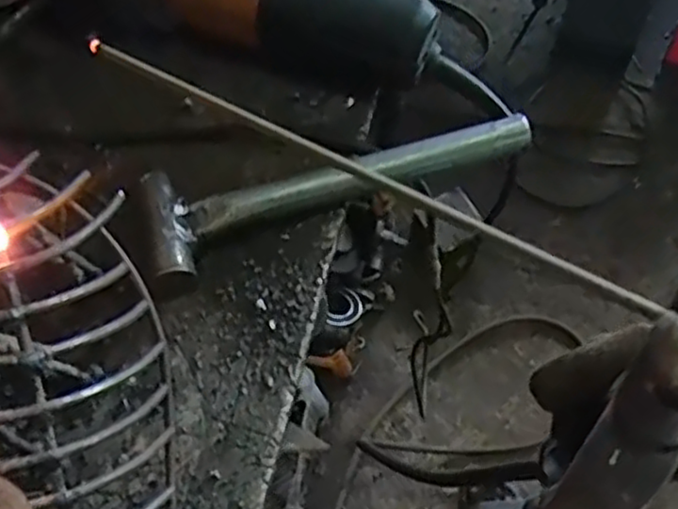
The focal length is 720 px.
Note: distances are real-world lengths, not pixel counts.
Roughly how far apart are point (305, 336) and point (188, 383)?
0.072 metres

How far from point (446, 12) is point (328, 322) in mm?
766

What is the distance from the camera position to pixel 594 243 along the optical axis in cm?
137.3

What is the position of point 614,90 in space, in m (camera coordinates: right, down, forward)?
(0.569, -0.340, 1.482)

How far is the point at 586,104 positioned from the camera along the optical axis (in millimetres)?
1470

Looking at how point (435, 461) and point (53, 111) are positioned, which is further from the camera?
point (435, 461)

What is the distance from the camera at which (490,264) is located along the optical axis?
135.6 cm

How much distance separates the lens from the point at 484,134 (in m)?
0.436

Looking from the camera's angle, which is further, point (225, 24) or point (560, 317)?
point (560, 317)

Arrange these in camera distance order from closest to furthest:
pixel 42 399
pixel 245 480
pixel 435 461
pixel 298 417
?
pixel 42 399 < pixel 245 480 < pixel 298 417 < pixel 435 461

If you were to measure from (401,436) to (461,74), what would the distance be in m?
0.916

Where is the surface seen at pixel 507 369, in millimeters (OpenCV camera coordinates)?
(305, 209, 1301)

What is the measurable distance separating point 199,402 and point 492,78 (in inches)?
48.29

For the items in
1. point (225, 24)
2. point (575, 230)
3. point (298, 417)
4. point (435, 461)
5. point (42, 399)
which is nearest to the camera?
point (42, 399)

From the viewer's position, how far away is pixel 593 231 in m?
1.368

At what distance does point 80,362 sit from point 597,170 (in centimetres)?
119.5

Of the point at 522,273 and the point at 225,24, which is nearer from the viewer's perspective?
the point at 225,24

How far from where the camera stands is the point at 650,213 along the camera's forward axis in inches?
53.99

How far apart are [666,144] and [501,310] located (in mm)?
475

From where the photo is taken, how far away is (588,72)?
56.75 inches

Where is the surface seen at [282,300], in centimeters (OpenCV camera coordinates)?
(-3.3, 2.7, 42.3)

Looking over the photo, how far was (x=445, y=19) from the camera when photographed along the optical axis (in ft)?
5.102

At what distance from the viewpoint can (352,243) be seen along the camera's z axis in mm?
1264
